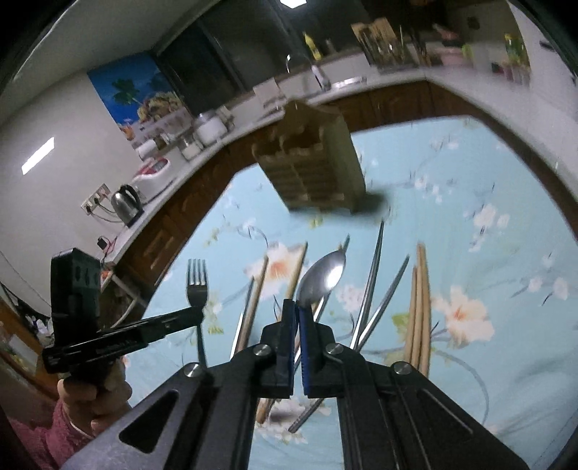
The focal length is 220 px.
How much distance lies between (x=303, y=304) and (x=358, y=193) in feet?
0.863

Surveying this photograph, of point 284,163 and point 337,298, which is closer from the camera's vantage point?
point 337,298

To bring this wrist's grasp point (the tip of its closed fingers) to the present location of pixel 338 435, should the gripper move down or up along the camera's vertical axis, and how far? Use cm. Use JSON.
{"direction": "down", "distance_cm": 12.5}

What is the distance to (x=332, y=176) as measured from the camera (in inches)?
11.62

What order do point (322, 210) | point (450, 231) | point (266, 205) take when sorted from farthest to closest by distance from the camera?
point (266, 205) → point (322, 210) → point (450, 231)

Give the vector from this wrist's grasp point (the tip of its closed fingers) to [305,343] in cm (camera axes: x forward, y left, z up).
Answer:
(-4.3, -0.4, -0.3)

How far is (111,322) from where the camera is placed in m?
0.888

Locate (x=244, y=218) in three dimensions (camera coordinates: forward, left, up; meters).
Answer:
(0.481, 0.109, 0.065)

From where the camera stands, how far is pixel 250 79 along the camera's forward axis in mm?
1614

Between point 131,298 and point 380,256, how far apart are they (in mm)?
1301

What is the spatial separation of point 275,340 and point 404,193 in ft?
1.005

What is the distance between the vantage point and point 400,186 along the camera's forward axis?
32.0 cm

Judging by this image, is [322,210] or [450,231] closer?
[450,231]

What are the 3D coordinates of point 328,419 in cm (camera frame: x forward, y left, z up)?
(15.3, -3.1, -15.2)

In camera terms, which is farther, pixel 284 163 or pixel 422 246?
pixel 284 163

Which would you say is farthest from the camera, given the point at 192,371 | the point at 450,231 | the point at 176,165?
the point at 176,165

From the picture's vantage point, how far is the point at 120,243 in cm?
89.6

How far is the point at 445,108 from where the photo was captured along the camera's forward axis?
26.89 inches

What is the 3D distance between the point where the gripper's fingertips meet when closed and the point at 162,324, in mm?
126

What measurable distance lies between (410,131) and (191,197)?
1211 millimetres

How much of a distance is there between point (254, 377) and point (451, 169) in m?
0.398

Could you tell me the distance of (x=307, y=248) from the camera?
12.67 inches

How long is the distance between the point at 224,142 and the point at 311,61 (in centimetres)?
93.4

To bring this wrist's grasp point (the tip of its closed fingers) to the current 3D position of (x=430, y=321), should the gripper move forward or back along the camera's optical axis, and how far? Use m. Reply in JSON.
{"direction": "forward", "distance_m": 0.043}

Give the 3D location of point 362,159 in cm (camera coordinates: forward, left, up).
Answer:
(43.1, -14.6, 18.9)

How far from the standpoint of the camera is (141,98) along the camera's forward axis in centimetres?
139.1

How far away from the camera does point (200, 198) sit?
1.287m
